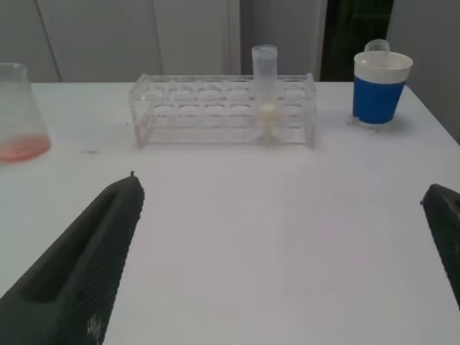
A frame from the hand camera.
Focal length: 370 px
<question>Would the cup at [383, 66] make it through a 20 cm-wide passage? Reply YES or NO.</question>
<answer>YES</answer>
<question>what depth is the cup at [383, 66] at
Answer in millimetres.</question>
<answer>Roughly 503 mm.</answer>
